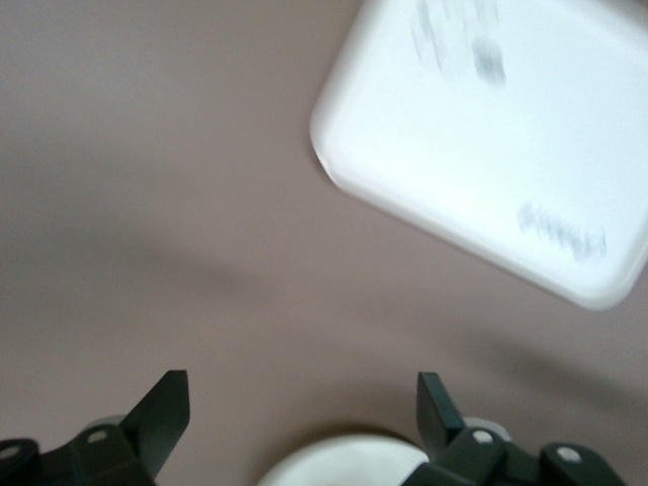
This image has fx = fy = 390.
What's the spacing between the jaw tips and the tray at (487,131), in centimeters? 25.9 cm, roughly.
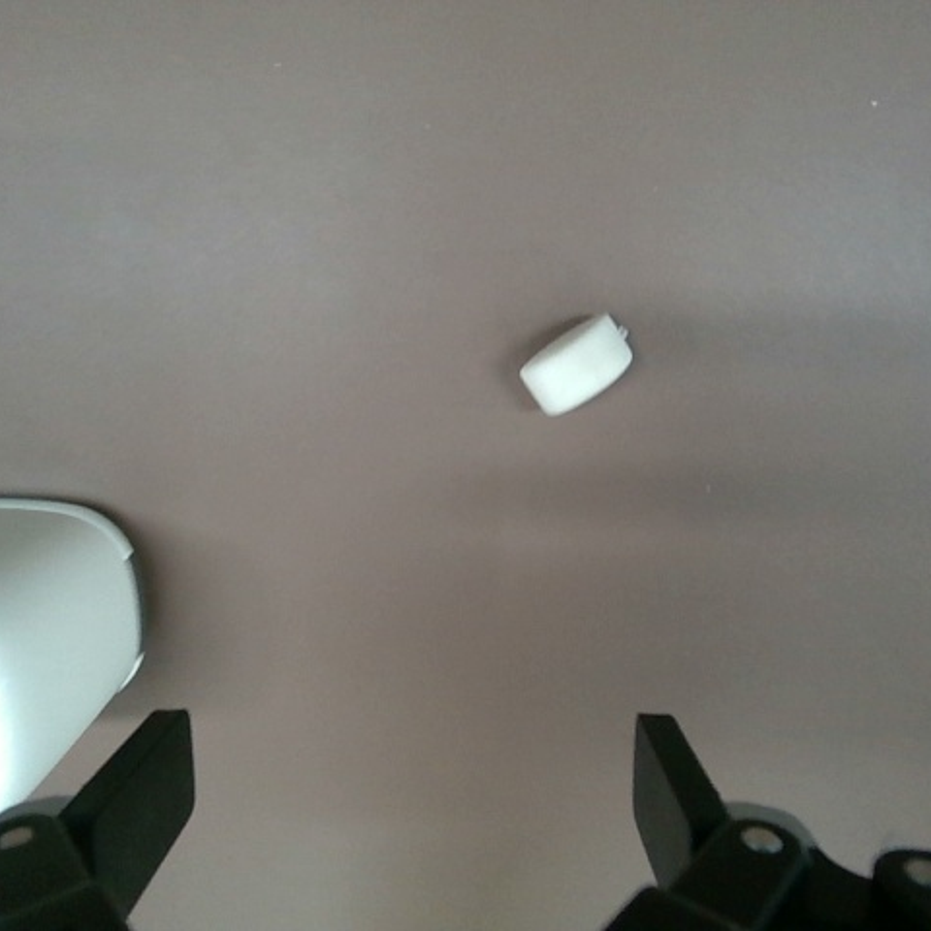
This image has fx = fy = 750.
What's the spacing between the jaw tips and the bun, in centimeters? 30.3 cm, roughly.
